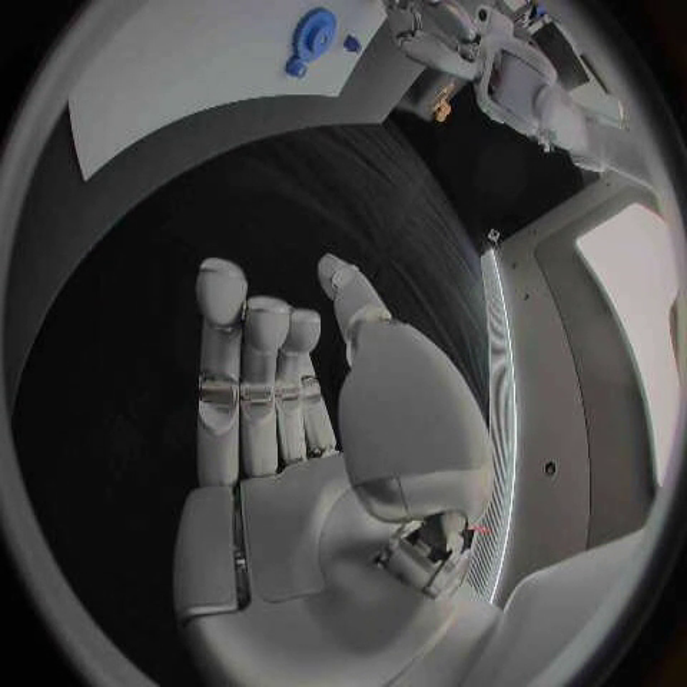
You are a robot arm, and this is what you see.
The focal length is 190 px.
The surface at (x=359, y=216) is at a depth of eighty-seven centimetres.
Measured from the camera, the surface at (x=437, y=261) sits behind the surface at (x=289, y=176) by fifty-eight centimetres.
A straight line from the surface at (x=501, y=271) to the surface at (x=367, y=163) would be two hundred sixteen centimetres long.
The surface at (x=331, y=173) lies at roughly eighty-three centimetres from the camera.
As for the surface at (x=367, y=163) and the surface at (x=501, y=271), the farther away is the surface at (x=501, y=271).
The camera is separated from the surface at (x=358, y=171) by ninety-eight centimetres.
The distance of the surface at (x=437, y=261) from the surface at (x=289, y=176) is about one hundred ten centimetres.
